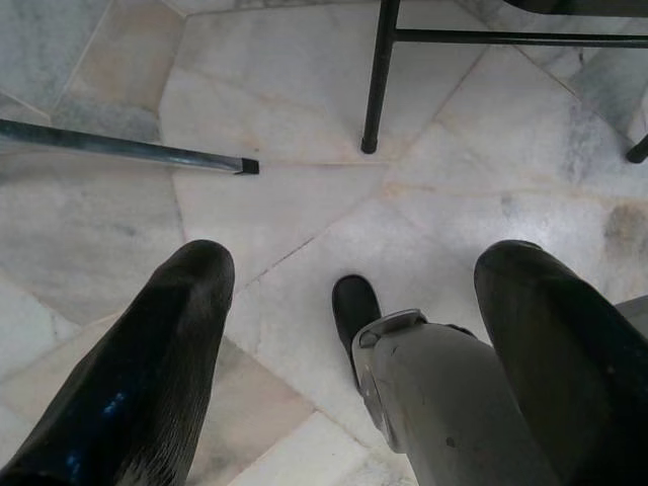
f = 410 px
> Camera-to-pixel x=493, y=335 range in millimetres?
Roughly 97 millimetres.
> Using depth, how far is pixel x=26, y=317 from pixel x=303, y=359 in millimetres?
Roughly 433 millimetres.
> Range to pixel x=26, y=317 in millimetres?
Roughly 620 millimetres.
